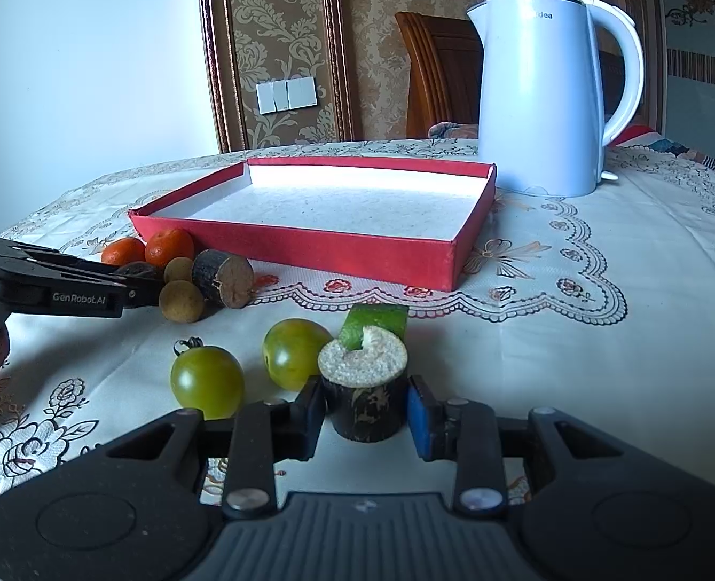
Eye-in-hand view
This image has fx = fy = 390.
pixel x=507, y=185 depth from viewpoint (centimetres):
41.0
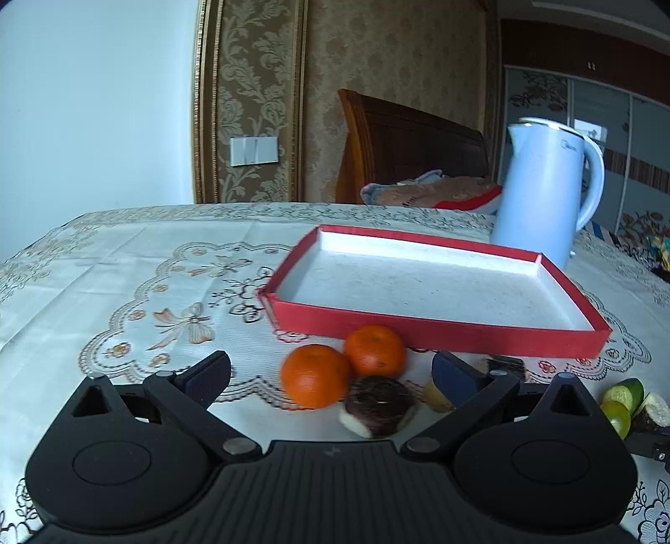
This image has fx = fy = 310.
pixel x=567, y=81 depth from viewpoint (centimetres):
218.6
